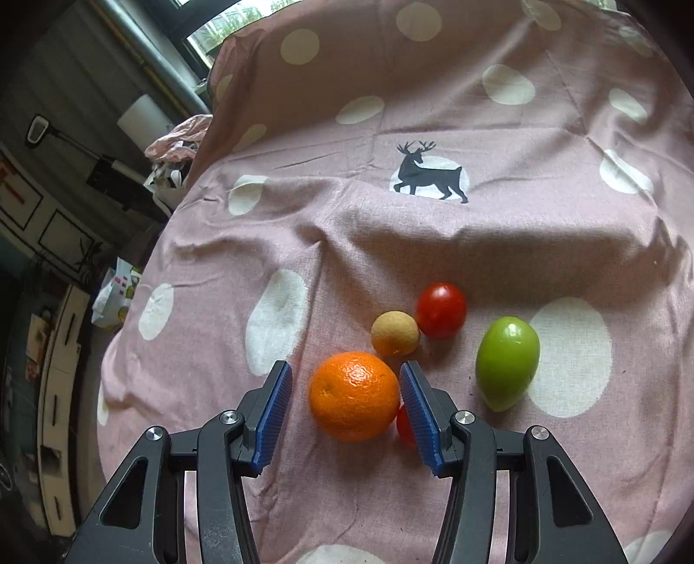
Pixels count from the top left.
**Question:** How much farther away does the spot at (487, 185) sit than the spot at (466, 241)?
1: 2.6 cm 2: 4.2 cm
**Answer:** 2

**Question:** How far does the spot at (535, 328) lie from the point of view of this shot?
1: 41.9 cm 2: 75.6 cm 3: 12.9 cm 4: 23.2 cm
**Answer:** 3

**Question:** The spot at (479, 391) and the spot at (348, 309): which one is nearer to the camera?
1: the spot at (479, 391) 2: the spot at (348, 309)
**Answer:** 1

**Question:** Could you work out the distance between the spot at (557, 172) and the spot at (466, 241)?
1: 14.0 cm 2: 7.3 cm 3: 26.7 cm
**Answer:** 1

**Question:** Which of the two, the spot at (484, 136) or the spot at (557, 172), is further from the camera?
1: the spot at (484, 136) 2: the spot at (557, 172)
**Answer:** 1

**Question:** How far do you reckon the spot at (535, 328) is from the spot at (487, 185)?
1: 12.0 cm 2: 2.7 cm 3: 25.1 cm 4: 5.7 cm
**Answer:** 1

